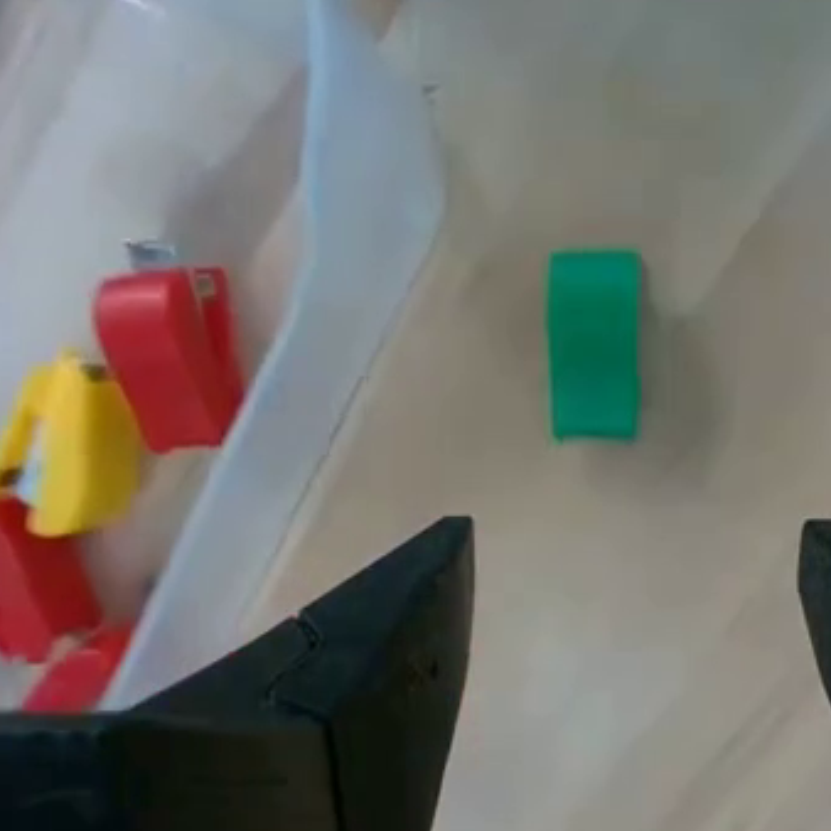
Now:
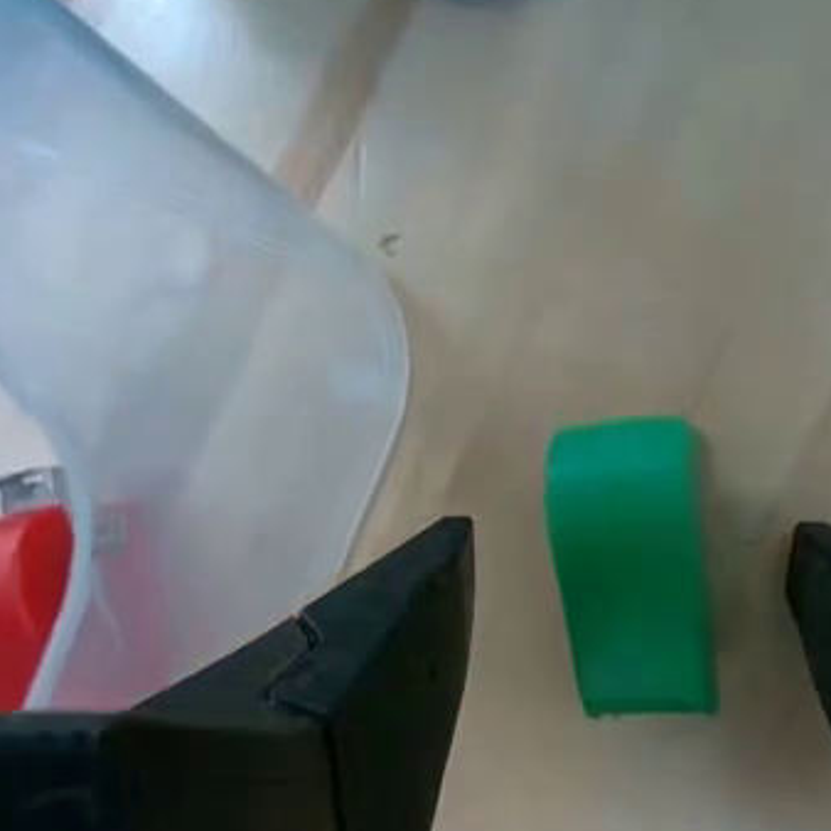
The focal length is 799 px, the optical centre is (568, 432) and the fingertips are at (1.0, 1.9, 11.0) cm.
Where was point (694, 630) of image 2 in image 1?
[631, 390]
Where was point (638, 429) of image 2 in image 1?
[611, 258]
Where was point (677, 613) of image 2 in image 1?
[621, 378]
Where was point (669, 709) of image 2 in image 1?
[610, 435]
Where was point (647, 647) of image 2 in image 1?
[605, 396]
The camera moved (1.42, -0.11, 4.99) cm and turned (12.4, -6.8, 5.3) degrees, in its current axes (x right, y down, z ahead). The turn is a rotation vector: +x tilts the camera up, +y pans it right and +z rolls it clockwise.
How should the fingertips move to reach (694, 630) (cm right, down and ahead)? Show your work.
Same point in image 1: (631, 390)
Lens distortion: small
With the camera's turn undone = (631, 390) rotated by (-12.4, 6.8, -5.3) degrees = (733, 554)
Shift in y = 554 - 630 = -76 px
Pixels from centre = 554 - 432 = 122 px
Depth = (focal length * move down - pixels from centre * move ahead) / shift = (799 * (-0.11) - 122 * 4.99) / (-76) = (-87.89 - 608.78) / (-76) = -696.67 / (-76) = 9.2 cm
Right of the camera = (x - centre x) * depth / focal length = (694 - 568) * 9.2 / 799 = 1.5 cm
Down from the camera = (y - centre y) * depth / focal length = (630 - 432) * 9.2 / 799 = 2.3 cm
From the fingertips = (right, down, depth) - fingertips = (1.5, 2.3, 9.2) - (1.0, 1.9, 11.0) = (0.5, 0.4, -1.8) cm
Between the fingers? yes
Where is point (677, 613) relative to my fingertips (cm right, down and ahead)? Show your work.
Same point in image 1: (621, 378)
Lens distortion: small
With the camera's turn undone = (621, 378) rotated by (-12.4, 6.8, -5.3) degrees = (721, 543)
Shift in y = 543 - 613 = -70 px
Pixels from centre = 543 - 432 = 111 px
Depth = (focal length * move down - pixels from centre * move ahead) / shift = (799 * (-0.11) - 111 * 4.99) / (-70) = (-87.89 - 553.89) / (-70) = -641.78 / (-70) = 9.2 cm
Right of the camera = (x - centre x) * depth / focal length = (677 - 568) * 9.2 / 799 = 1.3 cm
Down from the camera = (y - centre y) * depth / focal length = (613 - 432) * 9.2 / 799 = 2.1 cm
From the fingertips = (right, down, depth) - fingertips = (1.3, 2.1, 9.2) - (1.0, 1.9, 11.0) = (0.3, 0.2, -1.8) cm
Between the fingers? yes
